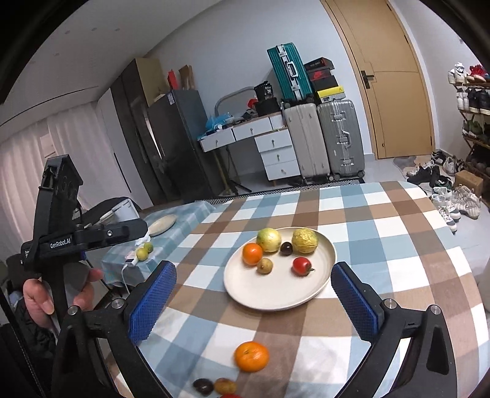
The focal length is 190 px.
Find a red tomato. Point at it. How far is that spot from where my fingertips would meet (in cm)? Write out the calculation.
Where the fingertips would meet: pixel (255, 263), depth ≈ 12.9 cm
Red tomato: pixel (302, 265), depth ≈ 28.7 cm
Forward = object depth - fingertip depth = 28.7 - 12.9 = 15.8 cm
Right of the fingertips ≈ 7.6 cm
Down from the fingertips ≈ 5.0 cm
Straight-line distance = sqrt(forward^2 + right^2 + down^2) = sqrt(15.8^2 + 7.6^2 + 5.0^2) = 18.2 cm
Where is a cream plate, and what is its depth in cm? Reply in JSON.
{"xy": [162, 224], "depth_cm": 95.8}
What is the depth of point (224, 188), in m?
2.412
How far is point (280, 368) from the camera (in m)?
0.168
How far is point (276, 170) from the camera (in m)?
1.896
